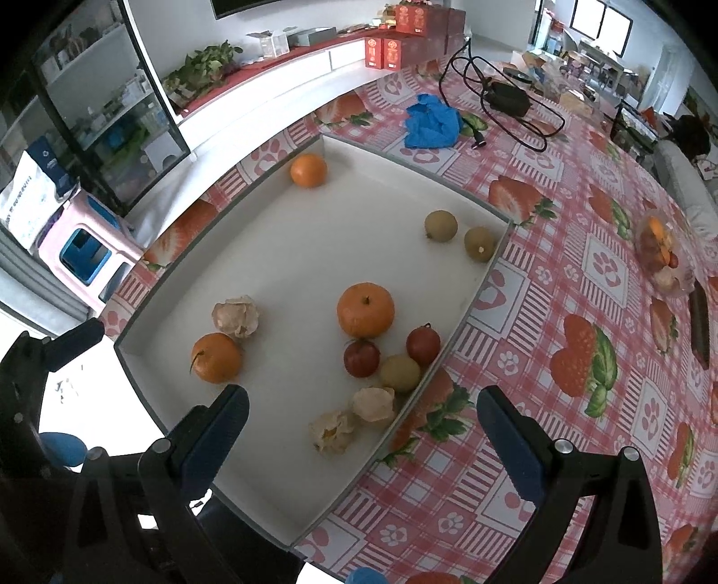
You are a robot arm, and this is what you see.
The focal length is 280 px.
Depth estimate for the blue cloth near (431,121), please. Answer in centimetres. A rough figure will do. Around 29 cm
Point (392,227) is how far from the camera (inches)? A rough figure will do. Around 9 in
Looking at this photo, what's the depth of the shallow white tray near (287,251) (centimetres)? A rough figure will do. Around 23 cm
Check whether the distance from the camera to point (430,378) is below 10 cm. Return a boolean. False
